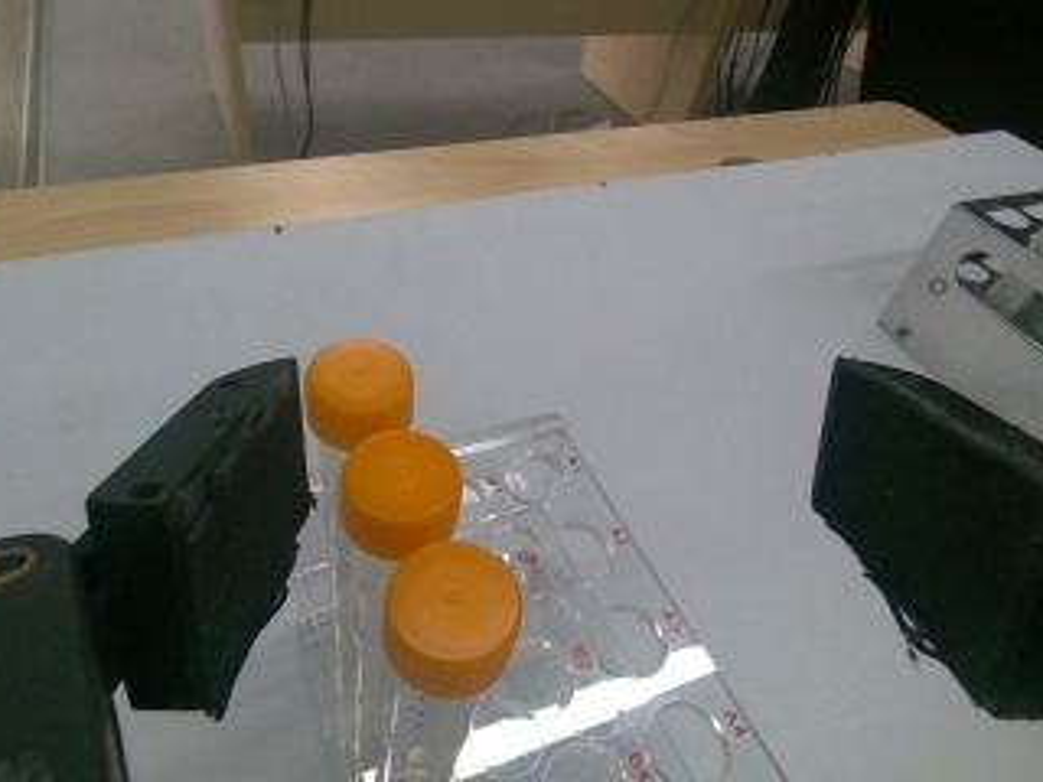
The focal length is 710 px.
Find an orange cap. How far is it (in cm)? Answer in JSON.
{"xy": [451, 604], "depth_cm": 10.4}
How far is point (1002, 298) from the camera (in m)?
0.317
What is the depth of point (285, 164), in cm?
45.0
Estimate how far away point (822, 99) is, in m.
1.462
